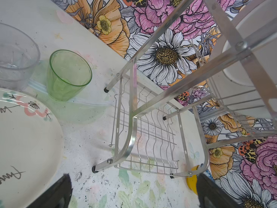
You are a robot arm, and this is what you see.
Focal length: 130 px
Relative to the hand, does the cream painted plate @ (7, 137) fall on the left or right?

Left

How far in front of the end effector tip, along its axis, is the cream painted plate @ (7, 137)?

Roughly 0.122 m

